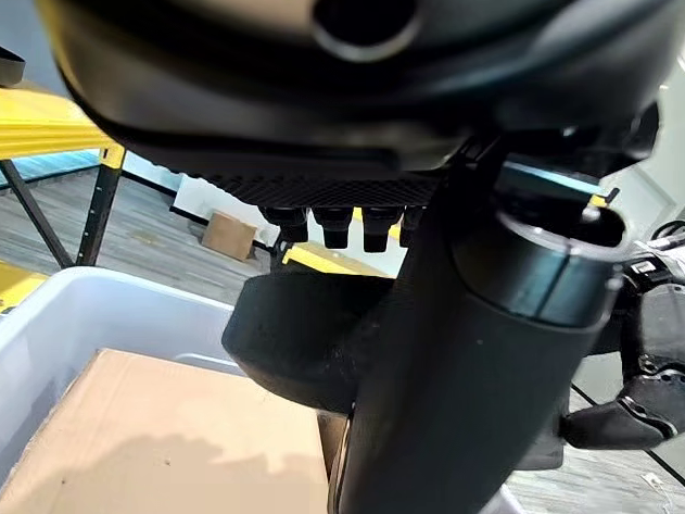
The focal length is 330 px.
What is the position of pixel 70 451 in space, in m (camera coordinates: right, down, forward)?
(-0.241, 0.172, 0.292)

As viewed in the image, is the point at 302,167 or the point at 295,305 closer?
the point at 302,167

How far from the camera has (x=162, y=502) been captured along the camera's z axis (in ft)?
0.942

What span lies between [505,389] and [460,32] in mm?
62

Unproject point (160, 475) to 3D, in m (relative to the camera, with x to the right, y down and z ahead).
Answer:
(-0.171, 0.205, 0.308)

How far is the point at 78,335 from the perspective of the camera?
41.1cm

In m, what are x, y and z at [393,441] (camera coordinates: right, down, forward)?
(0.012, 0.045, 0.077)

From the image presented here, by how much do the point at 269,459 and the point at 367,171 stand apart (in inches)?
16.02

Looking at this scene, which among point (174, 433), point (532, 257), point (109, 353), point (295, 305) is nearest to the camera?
point (532, 257)

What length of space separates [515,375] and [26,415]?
428mm

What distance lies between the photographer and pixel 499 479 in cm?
7.1

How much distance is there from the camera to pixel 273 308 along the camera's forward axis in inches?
4.49

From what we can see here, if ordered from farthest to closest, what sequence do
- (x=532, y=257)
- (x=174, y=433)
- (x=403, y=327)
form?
1. (x=174, y=433)
2. (x=403, y=327)
3. (x=532, y=257)

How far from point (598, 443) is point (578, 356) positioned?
13.4cm

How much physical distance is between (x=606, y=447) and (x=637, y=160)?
0.153 metres

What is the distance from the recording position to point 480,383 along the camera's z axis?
0.065 metres

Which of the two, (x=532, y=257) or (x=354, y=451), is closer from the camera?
(x=532, y=257)

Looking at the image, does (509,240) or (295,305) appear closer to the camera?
(509,240)

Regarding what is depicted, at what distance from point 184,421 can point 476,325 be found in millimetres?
410

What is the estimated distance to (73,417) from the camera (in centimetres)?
32.1

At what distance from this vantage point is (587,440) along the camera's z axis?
0.150 meters

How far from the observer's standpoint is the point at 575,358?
62 millimetres

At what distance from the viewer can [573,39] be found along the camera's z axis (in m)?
0.042
